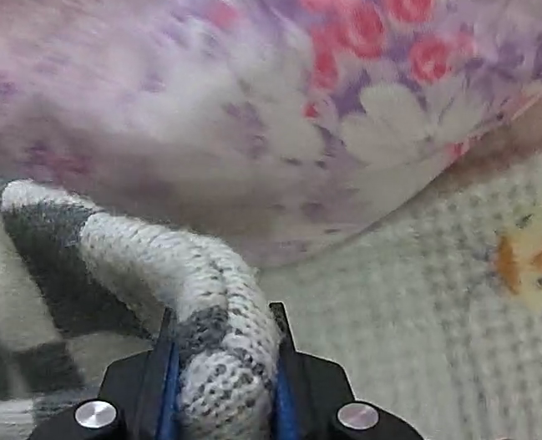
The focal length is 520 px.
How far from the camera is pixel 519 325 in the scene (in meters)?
0.172

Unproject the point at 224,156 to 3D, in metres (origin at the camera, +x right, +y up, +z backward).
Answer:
(-0.015, 0.020, -0.165)

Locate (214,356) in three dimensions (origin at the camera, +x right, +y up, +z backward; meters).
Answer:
(-0.010, -0.024, -0.087)

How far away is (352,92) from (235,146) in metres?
0.041

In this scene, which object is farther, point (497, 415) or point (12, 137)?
point (12, 137)

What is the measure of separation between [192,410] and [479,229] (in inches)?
5.52

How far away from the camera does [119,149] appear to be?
0.181 meters

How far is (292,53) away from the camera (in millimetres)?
150

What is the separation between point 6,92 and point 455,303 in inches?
7.90

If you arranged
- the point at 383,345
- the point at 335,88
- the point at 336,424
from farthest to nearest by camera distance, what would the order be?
the point at 383,345 → the point at 335,88 → the point at 336,424

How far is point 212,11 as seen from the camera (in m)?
0.165

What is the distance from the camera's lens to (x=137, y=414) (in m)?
0.075

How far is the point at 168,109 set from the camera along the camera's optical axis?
0.172 m

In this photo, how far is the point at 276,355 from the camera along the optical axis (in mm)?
93

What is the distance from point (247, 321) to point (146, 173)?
4.05 inches

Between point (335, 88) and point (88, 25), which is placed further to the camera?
point (88, 25)

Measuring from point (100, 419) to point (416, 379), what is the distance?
133 mm

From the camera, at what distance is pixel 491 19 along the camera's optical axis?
0.123 m

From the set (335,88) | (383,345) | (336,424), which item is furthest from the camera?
(383,345)

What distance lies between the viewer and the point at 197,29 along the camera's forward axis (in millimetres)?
168

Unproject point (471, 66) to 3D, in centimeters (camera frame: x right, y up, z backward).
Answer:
(5.8, 4.3, -13.6)

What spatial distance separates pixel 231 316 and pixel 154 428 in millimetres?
27

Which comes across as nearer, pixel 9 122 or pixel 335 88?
pixel 335 88
